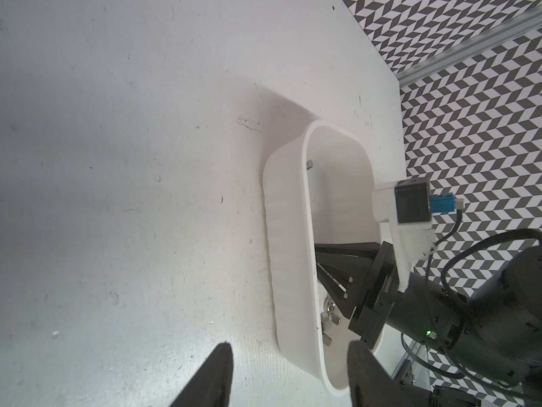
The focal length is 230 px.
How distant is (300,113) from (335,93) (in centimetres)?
11.4

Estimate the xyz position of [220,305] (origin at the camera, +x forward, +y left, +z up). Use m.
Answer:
(0.189, 0.042, -0.081)

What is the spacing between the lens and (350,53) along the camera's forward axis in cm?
42.7

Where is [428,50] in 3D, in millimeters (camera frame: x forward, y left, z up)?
(595, -404, 368)

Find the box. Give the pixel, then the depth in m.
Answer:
(286, 253), 0.204 m

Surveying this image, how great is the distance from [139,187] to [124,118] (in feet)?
0.139

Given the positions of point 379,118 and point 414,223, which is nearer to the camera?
point 414,223

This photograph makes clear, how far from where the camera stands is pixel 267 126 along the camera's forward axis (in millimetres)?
249

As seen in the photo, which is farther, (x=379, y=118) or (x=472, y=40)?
(x=472, y=40)

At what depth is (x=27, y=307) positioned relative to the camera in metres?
0.113

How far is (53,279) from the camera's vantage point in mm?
121

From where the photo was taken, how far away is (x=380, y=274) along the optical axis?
8.33 inches

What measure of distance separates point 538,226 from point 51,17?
2.749 ft

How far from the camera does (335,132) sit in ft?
0.796

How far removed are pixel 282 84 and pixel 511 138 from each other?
623mm

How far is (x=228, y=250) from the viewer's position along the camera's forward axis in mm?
199

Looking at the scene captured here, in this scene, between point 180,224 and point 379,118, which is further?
point 379,118

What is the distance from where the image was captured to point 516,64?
54.3 centimetres
